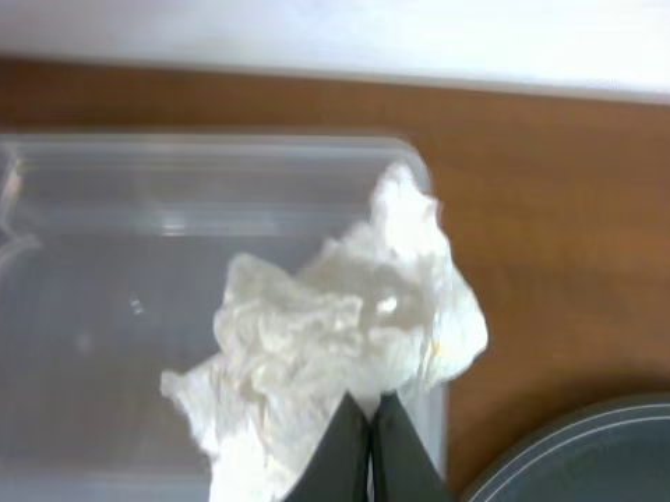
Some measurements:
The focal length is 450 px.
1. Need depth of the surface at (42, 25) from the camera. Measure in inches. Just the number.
14
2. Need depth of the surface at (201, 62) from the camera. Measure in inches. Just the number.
15
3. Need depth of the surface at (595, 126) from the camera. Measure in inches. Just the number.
13
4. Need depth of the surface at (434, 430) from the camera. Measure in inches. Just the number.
11
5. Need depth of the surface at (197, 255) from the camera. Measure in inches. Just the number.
13
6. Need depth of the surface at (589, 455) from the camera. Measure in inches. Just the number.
10
